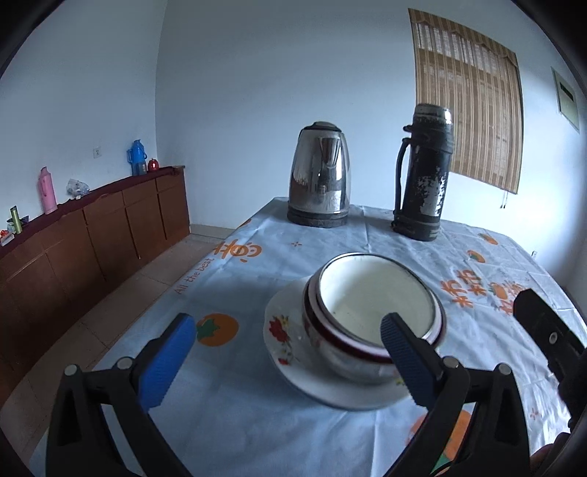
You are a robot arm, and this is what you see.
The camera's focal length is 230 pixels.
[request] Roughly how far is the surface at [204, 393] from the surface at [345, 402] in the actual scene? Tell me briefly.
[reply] I get 12.6 cm.
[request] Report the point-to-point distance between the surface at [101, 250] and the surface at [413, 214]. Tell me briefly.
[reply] Straight line: 191.6 cm.
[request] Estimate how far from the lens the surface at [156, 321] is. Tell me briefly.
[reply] I'd estimate 24.2 cm.
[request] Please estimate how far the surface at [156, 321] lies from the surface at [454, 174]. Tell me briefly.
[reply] Looks like 206.5 cm.
